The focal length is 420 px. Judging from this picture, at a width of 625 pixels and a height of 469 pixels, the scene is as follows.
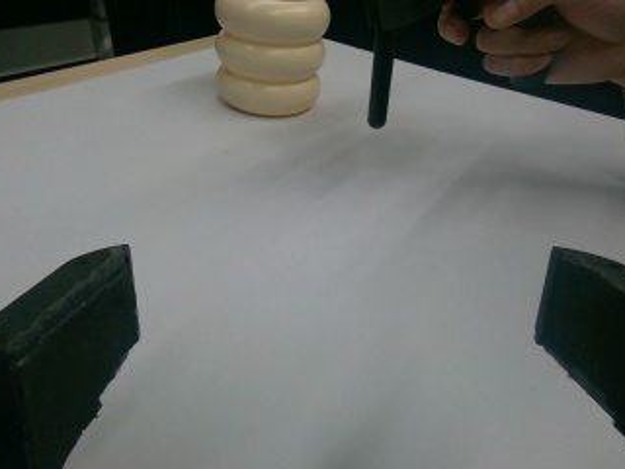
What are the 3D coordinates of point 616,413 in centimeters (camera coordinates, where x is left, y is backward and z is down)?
(-5.3, -7.5, 3.1)

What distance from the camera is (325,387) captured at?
0.608 ft

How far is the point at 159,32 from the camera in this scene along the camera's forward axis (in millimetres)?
1669

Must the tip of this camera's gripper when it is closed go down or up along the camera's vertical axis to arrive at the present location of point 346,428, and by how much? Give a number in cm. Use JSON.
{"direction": "down", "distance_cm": 7.3}

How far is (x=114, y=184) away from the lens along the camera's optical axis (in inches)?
11.19

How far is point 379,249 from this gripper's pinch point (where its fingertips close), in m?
0.16

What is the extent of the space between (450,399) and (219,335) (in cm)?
10.9

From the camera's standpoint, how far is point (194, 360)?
0.19m

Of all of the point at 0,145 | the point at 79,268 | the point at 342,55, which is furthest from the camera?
the point at 342,55

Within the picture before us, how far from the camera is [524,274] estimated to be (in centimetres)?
26.4

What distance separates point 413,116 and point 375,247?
8.93 inches

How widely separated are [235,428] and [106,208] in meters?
0.17

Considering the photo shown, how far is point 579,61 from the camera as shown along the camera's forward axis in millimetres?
281

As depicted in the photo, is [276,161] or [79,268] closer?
[79,268]

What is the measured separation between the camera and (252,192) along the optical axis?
29.7cm

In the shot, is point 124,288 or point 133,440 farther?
point 133,440

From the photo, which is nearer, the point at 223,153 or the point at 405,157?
the point at 223,153

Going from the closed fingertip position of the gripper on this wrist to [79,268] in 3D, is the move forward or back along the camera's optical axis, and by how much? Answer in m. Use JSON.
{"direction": "back", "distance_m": 0.042}

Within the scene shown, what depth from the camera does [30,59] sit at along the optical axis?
1.52m

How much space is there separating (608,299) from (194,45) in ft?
1.91

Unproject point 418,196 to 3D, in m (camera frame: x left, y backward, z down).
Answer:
(-0.079, -0.319, -0.029)

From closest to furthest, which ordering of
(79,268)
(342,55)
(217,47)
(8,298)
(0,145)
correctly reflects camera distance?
1. (79,268)
2. (8,298)
3. (0,145)
4. (217,47)
5. (342,55)

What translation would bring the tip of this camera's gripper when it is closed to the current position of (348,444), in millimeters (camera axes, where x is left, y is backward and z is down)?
(-8, -55, 77)

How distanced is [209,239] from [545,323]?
0.20 meters

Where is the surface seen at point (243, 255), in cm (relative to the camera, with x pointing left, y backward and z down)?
(4.1, -24.5, 1.2)

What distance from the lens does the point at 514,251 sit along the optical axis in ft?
0.93

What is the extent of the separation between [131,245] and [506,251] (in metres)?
0.23
